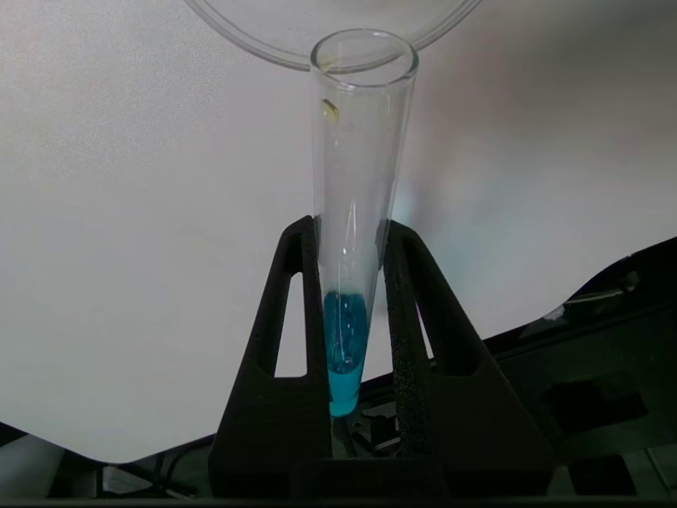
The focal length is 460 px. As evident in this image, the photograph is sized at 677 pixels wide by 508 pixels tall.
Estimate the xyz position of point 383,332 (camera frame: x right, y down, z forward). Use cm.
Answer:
(2.5, 4.4, 26.0)

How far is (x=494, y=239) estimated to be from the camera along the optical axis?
21.6 cm

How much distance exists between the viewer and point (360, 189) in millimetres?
102

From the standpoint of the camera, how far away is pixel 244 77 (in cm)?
16.4

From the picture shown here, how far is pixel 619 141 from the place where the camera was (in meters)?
0.181

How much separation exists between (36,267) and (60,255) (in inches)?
0.74

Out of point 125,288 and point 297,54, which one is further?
point 125,288

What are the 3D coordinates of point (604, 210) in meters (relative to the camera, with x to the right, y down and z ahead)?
(0.114, -0.019, 0.203)

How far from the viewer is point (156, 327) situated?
26.6cm

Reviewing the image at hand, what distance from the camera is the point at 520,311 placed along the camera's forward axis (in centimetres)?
24.9

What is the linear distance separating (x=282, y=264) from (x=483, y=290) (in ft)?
0.500

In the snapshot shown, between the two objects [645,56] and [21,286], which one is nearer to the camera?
[645,56]

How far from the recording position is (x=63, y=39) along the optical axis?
0.155m

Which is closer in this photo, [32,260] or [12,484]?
[32,260]

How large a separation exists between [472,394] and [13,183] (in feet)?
0.693

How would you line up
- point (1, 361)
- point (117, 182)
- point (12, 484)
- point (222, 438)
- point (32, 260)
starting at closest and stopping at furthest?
point (222, 438)
point (117, 182)
point (32, 260)
point (1, 361)
point (12, 484)

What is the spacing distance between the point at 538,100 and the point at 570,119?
0.61 inches

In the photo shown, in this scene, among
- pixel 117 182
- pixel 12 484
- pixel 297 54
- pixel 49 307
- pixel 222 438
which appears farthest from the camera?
pixel 12 484

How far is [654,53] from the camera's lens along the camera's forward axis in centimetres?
15.8

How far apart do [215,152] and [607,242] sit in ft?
0.586

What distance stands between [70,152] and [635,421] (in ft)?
1.221

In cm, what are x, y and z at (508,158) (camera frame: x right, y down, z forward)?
(6.7, -3.8, 18.6)

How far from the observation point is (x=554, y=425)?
32.6 cm
